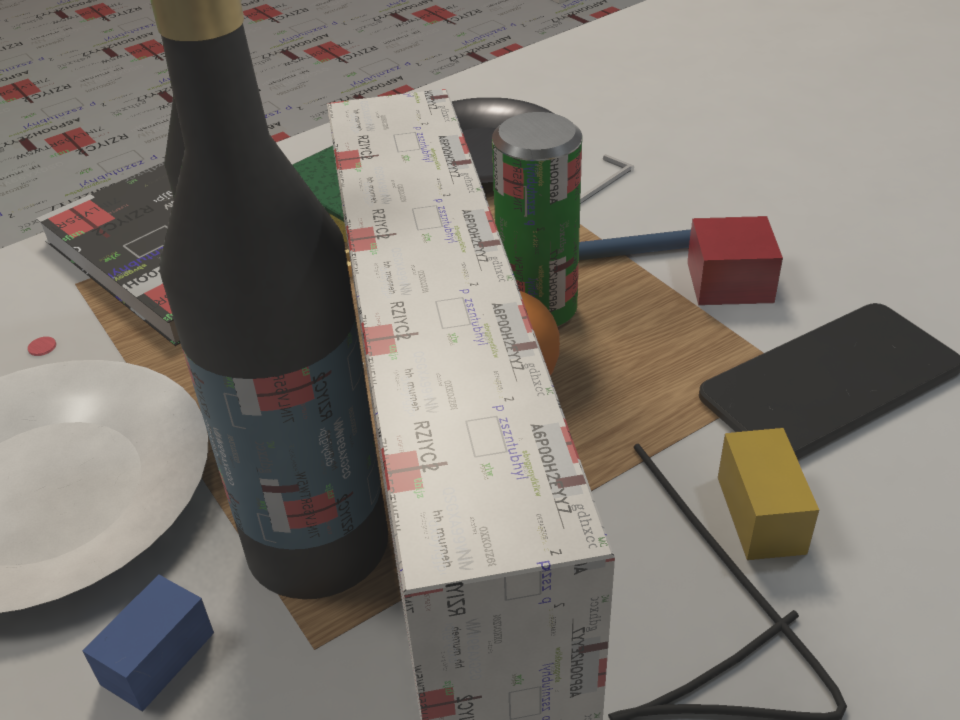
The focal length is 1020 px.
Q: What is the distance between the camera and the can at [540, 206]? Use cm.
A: 60.2 centimeters.
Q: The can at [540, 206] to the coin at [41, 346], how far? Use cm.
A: 34.4 centimeters.
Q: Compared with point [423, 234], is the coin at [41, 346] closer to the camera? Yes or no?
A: No.
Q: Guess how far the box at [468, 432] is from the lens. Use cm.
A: 30.3 centimeters.
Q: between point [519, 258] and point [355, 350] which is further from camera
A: Point [519, 258].
